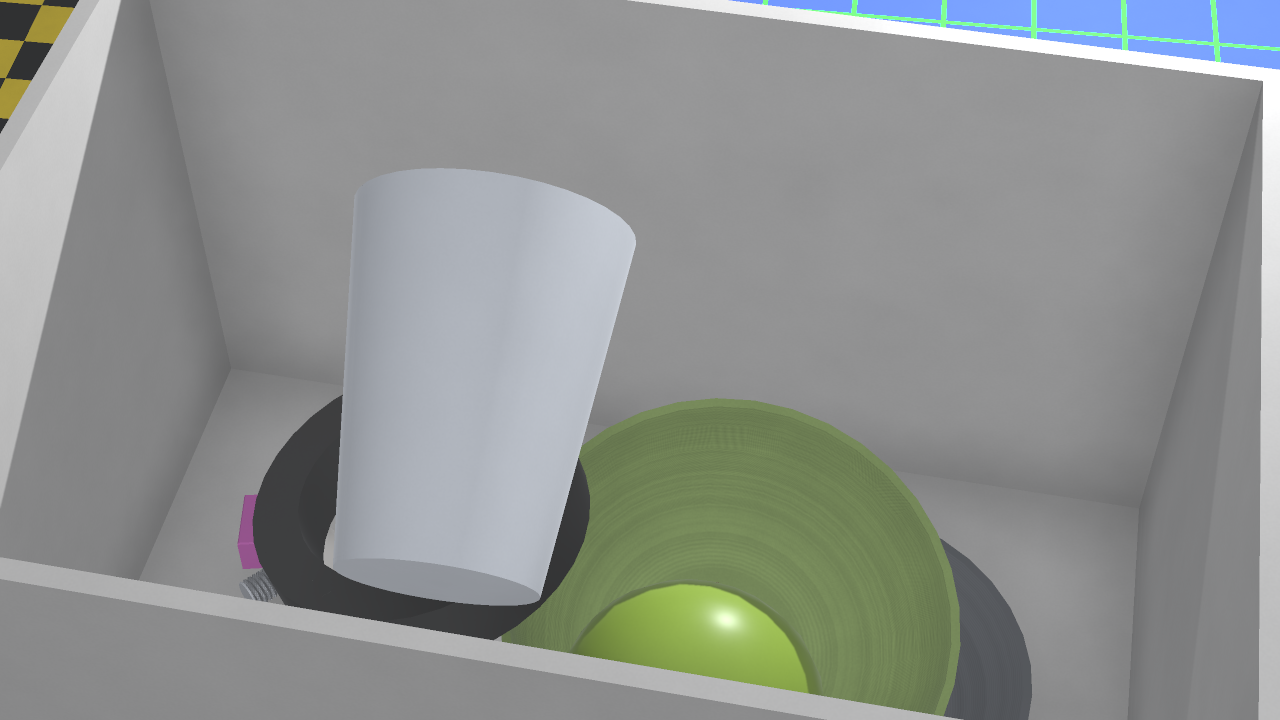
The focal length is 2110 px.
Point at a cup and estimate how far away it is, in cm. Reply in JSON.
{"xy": [469, 378], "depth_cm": 59.1}
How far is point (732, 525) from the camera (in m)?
0.743
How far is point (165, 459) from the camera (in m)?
0.802
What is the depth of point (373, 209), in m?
0.616
